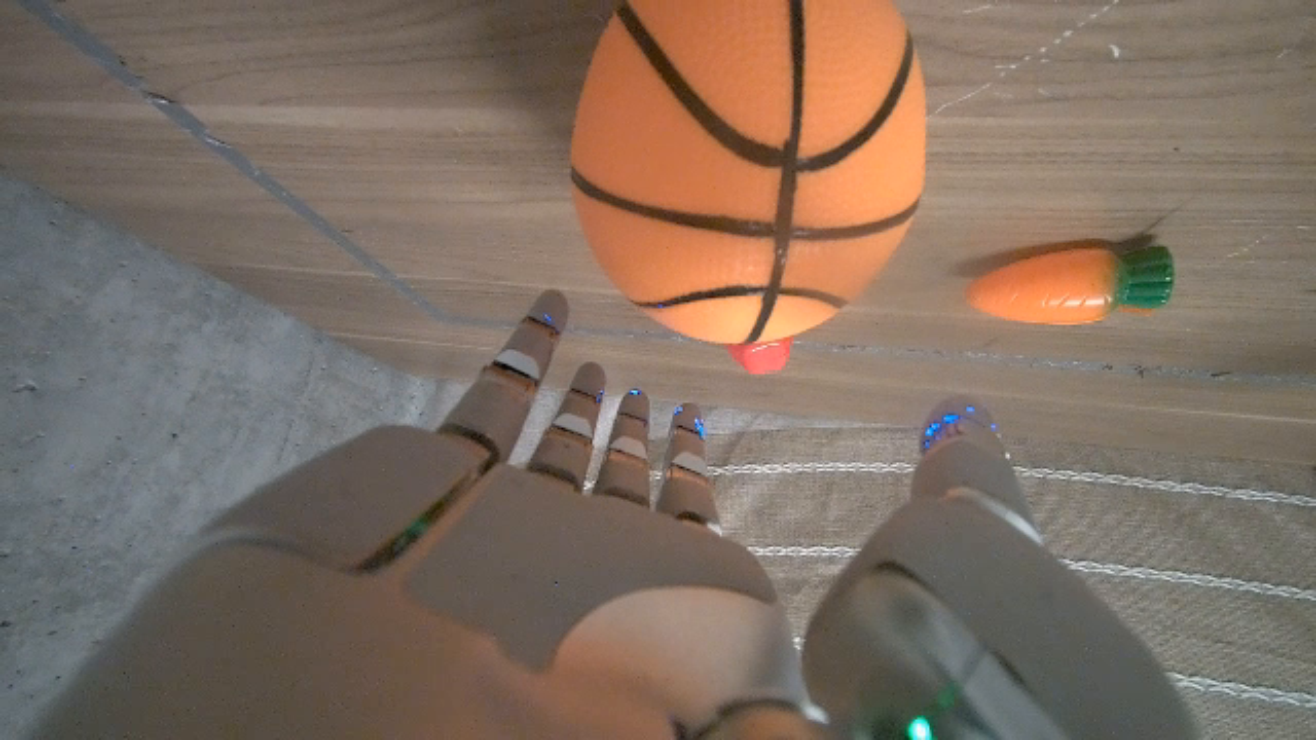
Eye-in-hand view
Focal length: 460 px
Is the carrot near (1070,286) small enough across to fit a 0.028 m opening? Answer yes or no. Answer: no
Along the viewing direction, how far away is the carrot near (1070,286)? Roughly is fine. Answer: around 0.27 m
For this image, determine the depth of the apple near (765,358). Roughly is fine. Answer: around 0.34 m
